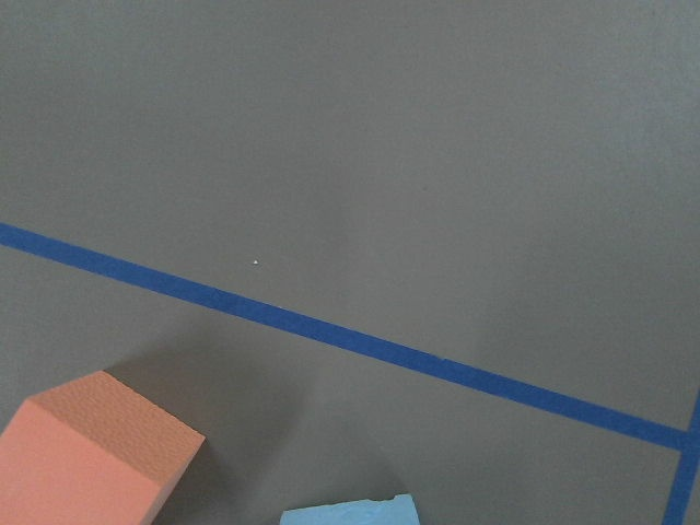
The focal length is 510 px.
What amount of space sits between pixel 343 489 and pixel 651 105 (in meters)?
0.24

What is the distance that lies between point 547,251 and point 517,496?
119mm

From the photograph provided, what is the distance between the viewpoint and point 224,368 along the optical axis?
9.61 inches

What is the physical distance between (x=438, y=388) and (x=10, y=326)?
208 millimetres

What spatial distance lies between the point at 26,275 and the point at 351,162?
6.52 inches

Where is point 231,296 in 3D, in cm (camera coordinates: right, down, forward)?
(-5.7, 1.6, 24.5)

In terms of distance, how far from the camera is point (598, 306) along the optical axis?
0.813 ft

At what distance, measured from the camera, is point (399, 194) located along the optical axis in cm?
24.7

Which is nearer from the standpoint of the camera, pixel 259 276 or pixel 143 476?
pixel 143 476

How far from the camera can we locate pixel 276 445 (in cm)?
24.3

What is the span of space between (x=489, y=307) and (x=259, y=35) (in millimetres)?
174

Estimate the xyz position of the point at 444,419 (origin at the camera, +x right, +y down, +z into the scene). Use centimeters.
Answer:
(4.6, 7.5, 24.5)

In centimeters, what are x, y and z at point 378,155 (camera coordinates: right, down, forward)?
(1.4, -5.3, 24.8)

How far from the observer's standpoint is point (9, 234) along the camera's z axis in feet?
0.80

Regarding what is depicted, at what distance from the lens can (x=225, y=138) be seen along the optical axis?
0.809 feet

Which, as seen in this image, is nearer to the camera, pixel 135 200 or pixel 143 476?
pixel 143 476

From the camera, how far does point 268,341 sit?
0.24 m

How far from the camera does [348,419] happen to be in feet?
0.80

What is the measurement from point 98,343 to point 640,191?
0.897 ft

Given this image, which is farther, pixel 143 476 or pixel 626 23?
pixel 626 23

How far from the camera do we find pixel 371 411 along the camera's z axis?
24.5 centimetres
